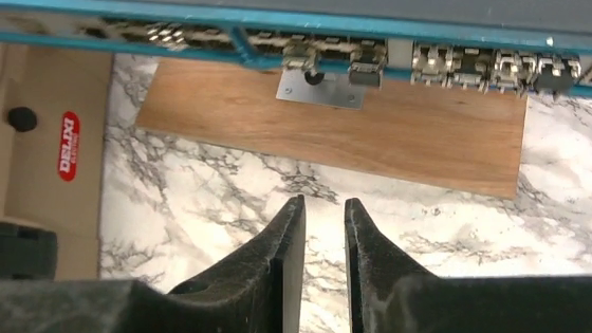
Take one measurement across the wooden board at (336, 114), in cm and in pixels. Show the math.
True size ≈ 43.7 cm
Endpoints: (152, 81), (520, 148)
Apparent size = √((520 - 152)² + (148 - 81)²) = 374 px
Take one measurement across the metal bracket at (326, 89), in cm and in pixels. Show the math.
True size ≈ 10.0 cm
Endpoints: (279, 83), (364, 94)
Apparent size = √((364 - 279)² + (94 - 83)²) = 86 px
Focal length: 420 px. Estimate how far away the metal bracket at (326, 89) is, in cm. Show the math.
Depth = focal length × true size / apparent size = 420 × 10.0 / 86 = 48.8 cm
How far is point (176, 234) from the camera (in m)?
0.464
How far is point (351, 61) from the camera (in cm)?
17.1
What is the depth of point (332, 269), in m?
0.424
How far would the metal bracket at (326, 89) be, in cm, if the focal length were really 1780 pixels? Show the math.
Depth = focal length × true size / apparent size = 1780 × 10.0 / 86 = 207.0 cm
